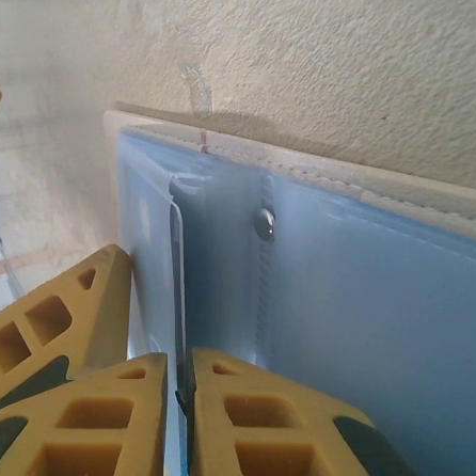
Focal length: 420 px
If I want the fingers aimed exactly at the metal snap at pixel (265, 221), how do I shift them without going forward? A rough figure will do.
right by 2 centimetres; up by 3 centimetres
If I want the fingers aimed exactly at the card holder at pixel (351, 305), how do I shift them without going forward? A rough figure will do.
right by 3 centimetres; up by 3 centimetres
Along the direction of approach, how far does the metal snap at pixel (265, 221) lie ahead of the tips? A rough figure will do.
1 centimetre
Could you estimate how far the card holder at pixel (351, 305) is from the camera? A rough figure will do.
7 centimetres
